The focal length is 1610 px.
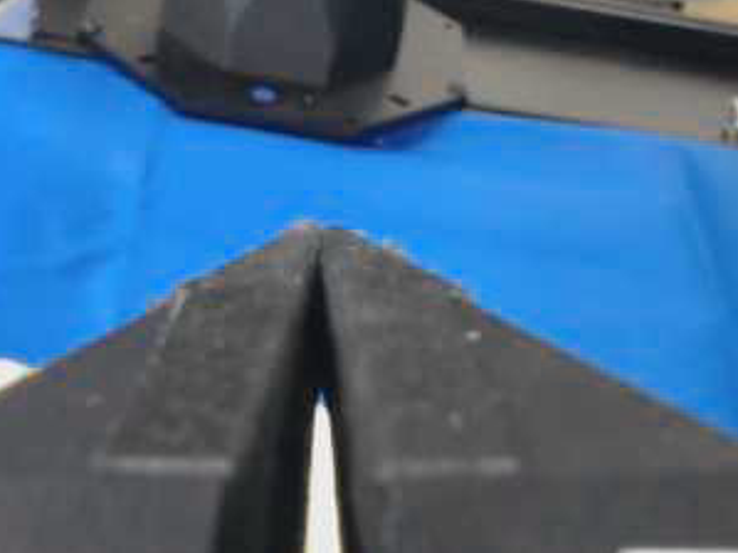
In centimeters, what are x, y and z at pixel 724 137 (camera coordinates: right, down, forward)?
(18.6, -7.3, 84.0)

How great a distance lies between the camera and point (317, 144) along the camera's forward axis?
744mm

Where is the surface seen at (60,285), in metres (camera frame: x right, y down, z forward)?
(-0.119, 0.003, 0.619)

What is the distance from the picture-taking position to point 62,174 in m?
0.688

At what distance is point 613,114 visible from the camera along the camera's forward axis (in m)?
0.849

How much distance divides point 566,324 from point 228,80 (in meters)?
0.207

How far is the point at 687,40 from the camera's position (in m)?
0.921

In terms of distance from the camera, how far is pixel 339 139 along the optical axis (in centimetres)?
74.2

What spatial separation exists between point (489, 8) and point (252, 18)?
0.231 m

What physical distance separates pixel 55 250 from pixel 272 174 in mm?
119

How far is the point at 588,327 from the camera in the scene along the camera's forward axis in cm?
65.8

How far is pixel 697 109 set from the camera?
868mm

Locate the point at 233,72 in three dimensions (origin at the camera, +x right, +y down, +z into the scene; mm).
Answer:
(-64, -96, 750)

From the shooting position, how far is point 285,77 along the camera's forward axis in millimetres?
750

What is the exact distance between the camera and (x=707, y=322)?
673 millimetres
